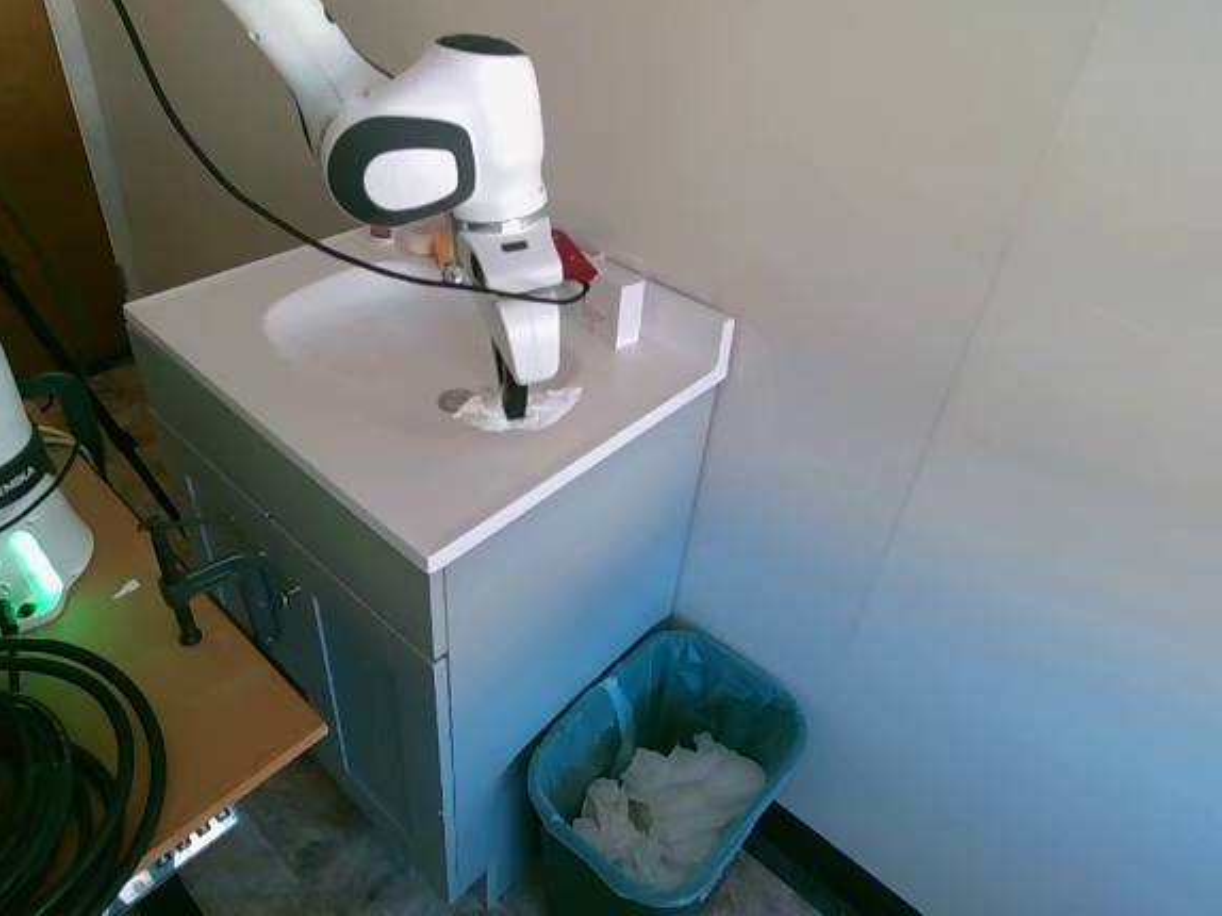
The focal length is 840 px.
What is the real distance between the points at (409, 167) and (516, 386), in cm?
24.6
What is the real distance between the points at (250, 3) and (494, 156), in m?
0.212
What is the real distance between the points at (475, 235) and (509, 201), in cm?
3.9
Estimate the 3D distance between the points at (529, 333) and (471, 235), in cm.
9.3
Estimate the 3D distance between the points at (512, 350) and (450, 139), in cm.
16.8
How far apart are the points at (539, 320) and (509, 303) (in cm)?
2.7
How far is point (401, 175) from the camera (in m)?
0.612
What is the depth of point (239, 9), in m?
0.625
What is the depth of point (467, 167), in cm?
62.7
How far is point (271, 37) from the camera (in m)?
0.645
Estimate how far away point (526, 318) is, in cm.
66.6
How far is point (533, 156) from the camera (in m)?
0.656
